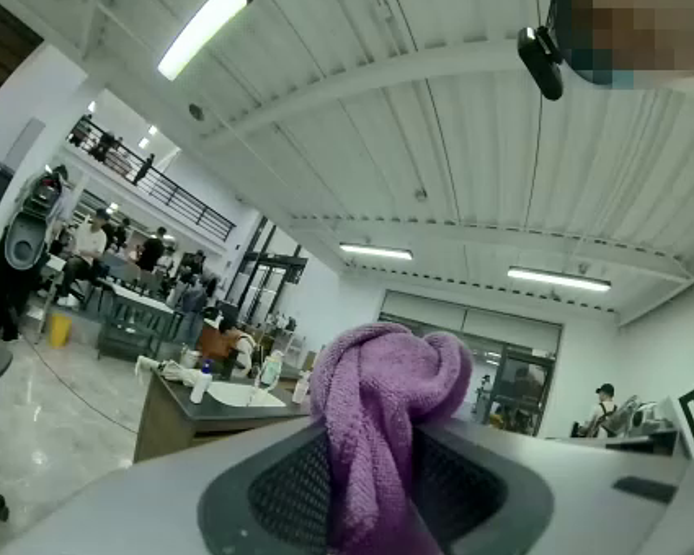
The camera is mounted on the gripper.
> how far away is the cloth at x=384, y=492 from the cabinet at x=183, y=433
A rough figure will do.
1.0 metres
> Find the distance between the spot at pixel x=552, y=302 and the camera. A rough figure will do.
3.4 metres
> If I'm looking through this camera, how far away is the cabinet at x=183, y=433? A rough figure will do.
0.7 metres
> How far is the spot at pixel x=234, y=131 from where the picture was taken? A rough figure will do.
2.2 metres
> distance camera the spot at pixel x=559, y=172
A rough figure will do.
1.5 metres
